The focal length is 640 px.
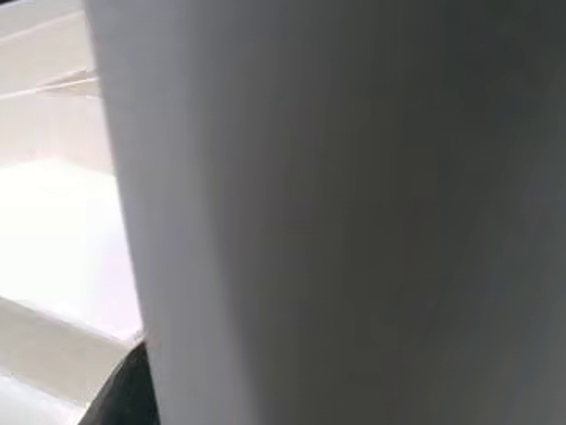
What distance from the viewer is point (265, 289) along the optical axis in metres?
0.056

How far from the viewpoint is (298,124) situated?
0.168ft

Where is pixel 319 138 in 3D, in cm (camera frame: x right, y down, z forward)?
(0.3, -0.6, 5.1)

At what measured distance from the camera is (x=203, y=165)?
0.184ft

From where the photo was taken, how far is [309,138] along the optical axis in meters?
0.051

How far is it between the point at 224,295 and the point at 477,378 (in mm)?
24

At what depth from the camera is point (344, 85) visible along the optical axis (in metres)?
0.050

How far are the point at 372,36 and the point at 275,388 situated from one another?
0.031 metres

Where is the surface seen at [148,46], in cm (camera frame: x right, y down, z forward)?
(-1.2, -1.4, 5.7)

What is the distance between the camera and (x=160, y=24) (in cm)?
5.5

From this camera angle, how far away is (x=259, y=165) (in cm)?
5.3

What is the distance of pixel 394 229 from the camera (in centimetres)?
5.2

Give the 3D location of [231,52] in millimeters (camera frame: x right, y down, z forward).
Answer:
(-4, -13, 52)

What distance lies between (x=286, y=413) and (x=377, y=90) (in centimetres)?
3.0

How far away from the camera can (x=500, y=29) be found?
0.047 meters

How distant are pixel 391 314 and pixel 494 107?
19 millimetres

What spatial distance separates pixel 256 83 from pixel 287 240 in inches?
0.51
